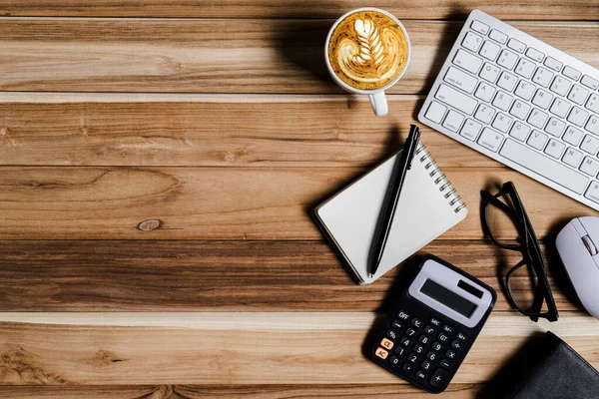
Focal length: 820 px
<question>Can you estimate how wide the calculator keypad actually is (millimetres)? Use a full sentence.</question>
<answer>To grasp the calculator keypad, the gripper must open about 79 mm.</answer>
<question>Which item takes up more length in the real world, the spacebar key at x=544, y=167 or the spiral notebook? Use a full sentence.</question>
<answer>Out of the spacebar key at x=544, y=167 and the spiral notebook, the one that is bigger in person is the spiral notebook.</answer>
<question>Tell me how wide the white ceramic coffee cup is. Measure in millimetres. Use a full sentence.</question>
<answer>For the white ceramic coffee cup, the width is 76 mm.</answer>
